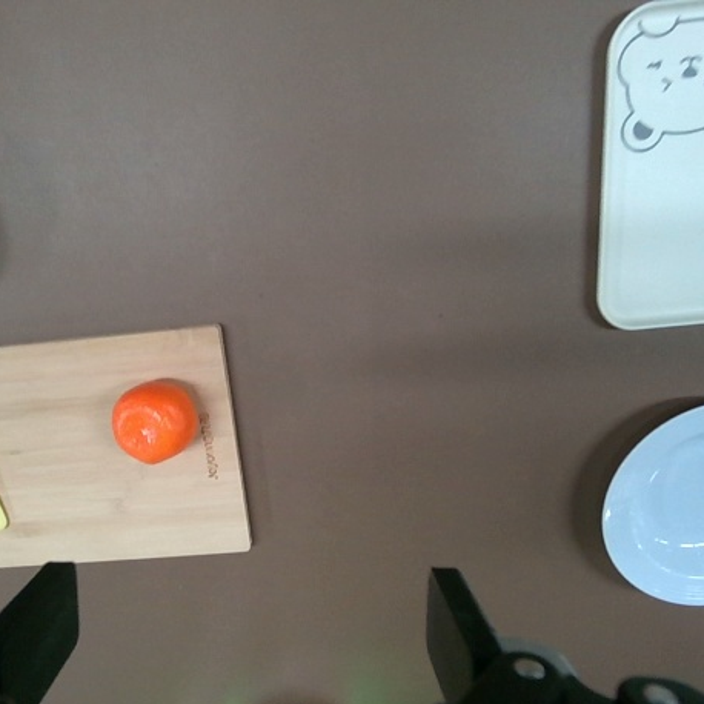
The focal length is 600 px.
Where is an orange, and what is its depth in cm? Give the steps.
Pixel: (154, 418)
Endpoints: (116, 440), (193, 402)
Apparent size = √((193 − 116)² + (440 − 402)²) = 86 px
Actual size ≈ 7.5 cm
Depth = focal length × actual size ÷ apparent size = 600 × 7.5 ÷ 86 = 52.3 cm
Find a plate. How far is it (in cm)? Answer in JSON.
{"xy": [690, 506], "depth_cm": 59.2}
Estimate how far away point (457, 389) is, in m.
0.574
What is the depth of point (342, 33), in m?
0.489
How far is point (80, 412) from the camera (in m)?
0.579
